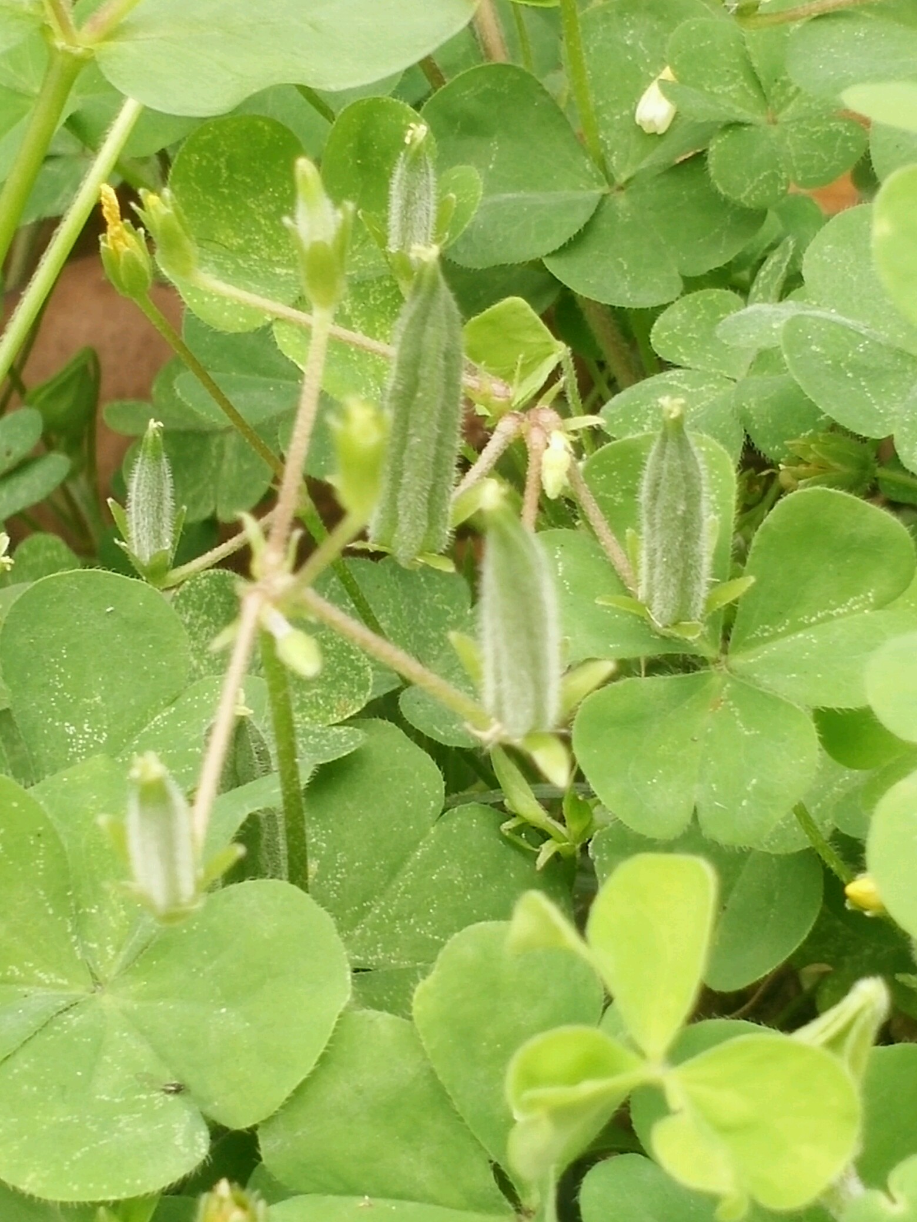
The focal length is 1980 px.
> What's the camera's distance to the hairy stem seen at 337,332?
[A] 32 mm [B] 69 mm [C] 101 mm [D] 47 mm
C
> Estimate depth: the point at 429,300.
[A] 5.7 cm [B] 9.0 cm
B
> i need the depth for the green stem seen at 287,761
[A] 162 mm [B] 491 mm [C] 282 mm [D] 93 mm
D
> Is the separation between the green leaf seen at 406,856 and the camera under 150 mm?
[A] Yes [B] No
A
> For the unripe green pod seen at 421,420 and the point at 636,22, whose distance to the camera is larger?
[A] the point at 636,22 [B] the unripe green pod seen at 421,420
A
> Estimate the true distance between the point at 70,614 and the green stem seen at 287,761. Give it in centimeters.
1.9 cm
